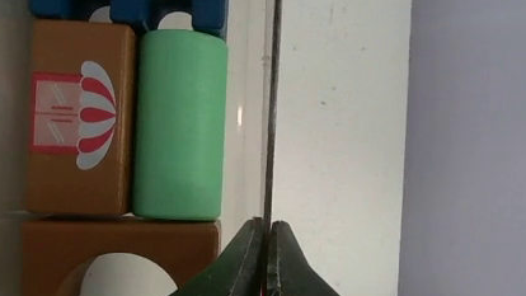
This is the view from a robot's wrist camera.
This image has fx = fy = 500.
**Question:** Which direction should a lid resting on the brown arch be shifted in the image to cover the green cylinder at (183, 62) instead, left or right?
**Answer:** right

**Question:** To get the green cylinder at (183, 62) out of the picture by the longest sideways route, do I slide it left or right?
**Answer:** right

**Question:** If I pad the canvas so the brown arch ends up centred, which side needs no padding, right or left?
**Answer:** right

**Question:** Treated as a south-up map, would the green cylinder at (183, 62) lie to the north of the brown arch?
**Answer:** no

